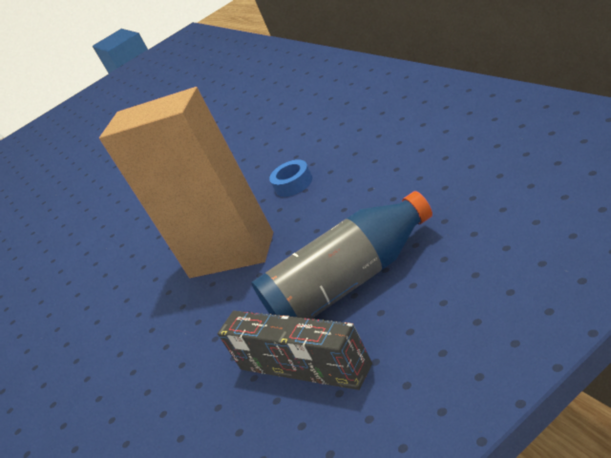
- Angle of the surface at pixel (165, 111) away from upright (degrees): 90 degrees
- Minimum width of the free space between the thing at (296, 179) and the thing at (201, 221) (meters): 0.068 meters
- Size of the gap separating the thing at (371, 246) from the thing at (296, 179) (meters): 0.164 meters
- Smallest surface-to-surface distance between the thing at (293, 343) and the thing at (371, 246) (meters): 0.007 meters
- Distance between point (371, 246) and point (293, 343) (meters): 0.125 meters
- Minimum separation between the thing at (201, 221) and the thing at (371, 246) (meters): 0.080 meters
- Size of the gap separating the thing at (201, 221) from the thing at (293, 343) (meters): 0.124 meters
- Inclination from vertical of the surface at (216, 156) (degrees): 0 degrees
